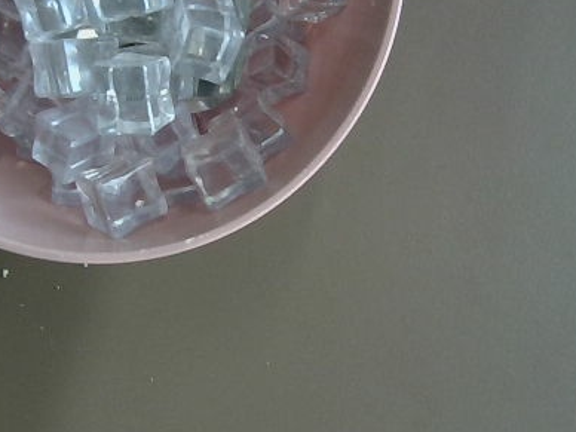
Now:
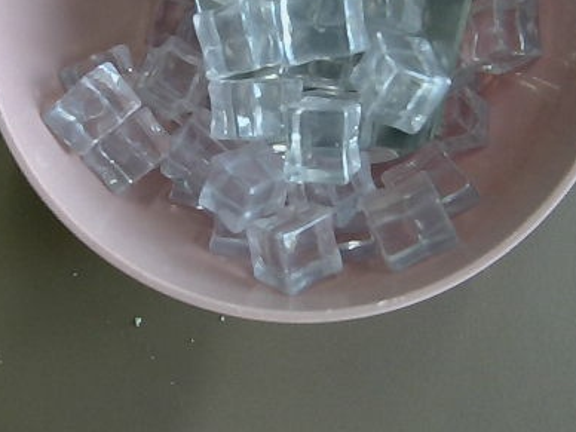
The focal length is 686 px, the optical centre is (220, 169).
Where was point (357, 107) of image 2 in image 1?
[164, 61]
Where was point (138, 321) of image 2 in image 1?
[5, 272]
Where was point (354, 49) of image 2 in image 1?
[151, 8]
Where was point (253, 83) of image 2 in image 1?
[65, 43]
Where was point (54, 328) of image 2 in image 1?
out of view
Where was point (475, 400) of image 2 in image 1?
[321, 321]
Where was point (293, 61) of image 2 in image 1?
[104, 20]
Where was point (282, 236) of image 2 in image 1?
[102, 186]
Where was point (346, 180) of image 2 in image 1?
[154, 130]
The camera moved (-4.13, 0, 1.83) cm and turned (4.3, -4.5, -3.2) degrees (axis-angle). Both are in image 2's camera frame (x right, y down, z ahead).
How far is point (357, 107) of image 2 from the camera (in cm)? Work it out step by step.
Same point in image 1: (164, 61)
Lens distortion: small
Without the rotation = (164, 61) rotated by (-4.3, 4.5, 3.2) degrees = (223, 112)
Parallax in x = 223 - 357 = -134 px
Pixels from centre = 223 - 220 = 3 px
Depth = (focal length * move right - pixels from centre * move ahead) / parallax = (686 * (-4.13) - 3 * 1.83) / (-134) = (-2833.18 - 5.49) / (-134) = -2838.67 / (-134) = 21.2 cm
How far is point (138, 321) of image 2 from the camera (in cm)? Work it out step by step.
Same point in image 1: (5, 272)
Lens distortion: small
Without the rotation = (5, 272) rotated by (-4.3, 4.5, 3.2) degrees = (54, 312)
Parallax in x = 54 - 138 = -84 px
Pixels from centre = 54 - 220 = -166 px
Depth = (focal length * move right - pixels from centre * move ahead) / parallax = (686 * (-4.13) - (-166) * 1.83) / (-84) = (-2833.18 - (-303.78)) / (-84) = -2529.4 / (-84) = 30.1 cm
